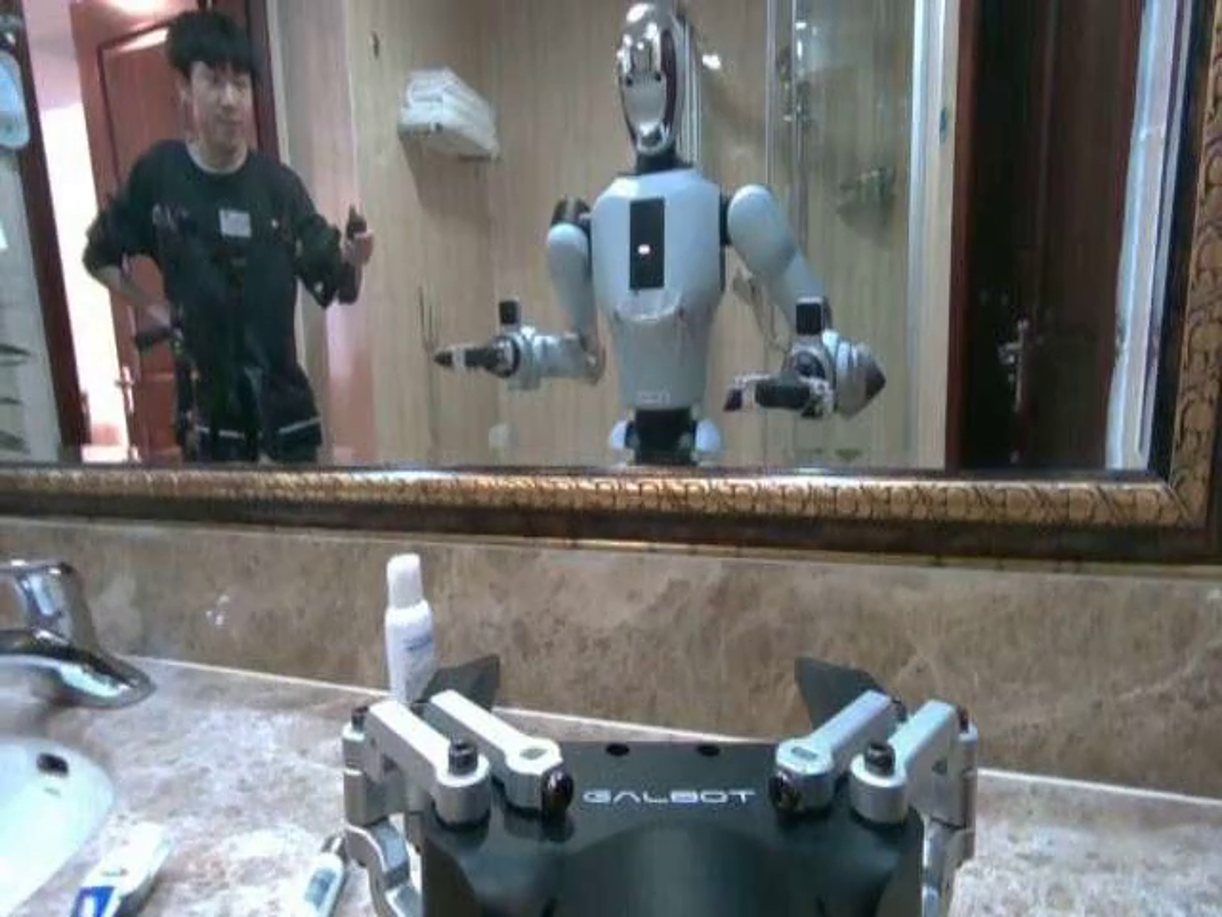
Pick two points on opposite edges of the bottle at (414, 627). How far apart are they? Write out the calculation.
Real span ≈ 3.9 cm
Opposite edges: (385, 629), (435, 627)
Span in the image = √((435 - 385)² + (629 - 627)²) = 50 px
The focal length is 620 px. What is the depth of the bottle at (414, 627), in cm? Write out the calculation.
Distance from the camera = focal length × real span / span in the image = 620 × 3.9 / 50 = 48.4 cm
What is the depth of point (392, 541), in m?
0.615
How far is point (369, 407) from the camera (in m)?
2.191
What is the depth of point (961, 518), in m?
0.457
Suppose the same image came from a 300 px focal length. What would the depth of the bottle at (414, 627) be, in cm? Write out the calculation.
Distance from the camera = focal length × real span / span in the image = 300 × 3.9 / 50 = 23.4 cm
